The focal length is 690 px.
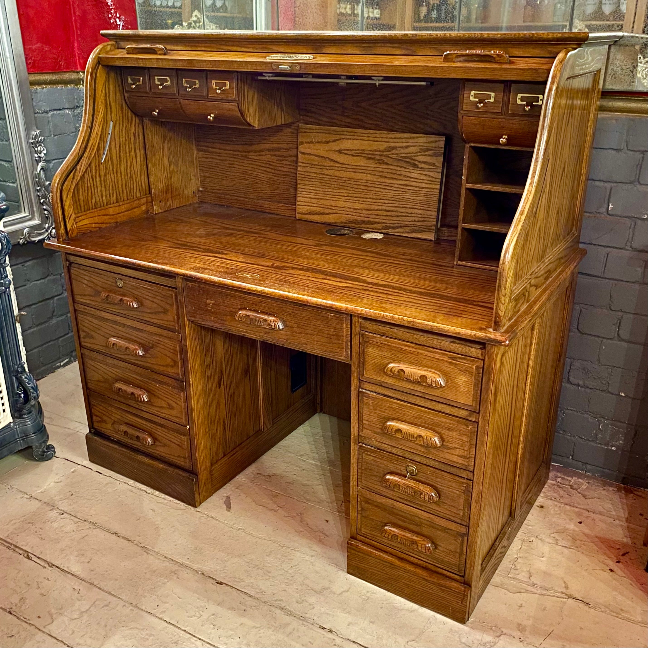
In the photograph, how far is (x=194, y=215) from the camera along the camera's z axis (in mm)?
2510

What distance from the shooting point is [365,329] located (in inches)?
68.2

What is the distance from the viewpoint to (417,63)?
1758 mm

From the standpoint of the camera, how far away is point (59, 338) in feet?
10.7

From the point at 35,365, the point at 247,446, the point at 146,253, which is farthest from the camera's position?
the point at 35,365

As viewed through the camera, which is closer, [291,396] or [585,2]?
[585,2]

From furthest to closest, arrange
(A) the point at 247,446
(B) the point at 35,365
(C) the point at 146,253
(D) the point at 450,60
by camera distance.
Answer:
(B) the point at 35,365 → (A) the point at 247,446 → (C) the point at 146,253 → (D) the point at 450,60

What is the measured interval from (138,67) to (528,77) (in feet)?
4.13

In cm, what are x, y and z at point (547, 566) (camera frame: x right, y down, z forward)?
(66, 72, 206)

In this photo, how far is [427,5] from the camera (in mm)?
2123

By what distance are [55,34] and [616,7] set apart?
83.8 inches

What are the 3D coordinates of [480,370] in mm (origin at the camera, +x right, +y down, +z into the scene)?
(362, 107, 1608)

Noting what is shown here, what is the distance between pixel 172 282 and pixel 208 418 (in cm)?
50

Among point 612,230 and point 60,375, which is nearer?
point 612,230

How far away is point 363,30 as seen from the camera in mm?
2258

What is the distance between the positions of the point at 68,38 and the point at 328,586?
2372mm

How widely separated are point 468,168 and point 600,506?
1.24 metres

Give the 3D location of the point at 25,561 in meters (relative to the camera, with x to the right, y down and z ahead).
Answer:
(-0.90, 0.72, 2.10)

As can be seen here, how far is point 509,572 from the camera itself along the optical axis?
2.04 meters

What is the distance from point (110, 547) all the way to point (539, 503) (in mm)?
1402

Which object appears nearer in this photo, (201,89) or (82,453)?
(201,89)

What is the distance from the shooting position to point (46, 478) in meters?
2.49

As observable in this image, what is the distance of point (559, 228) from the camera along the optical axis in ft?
6.16
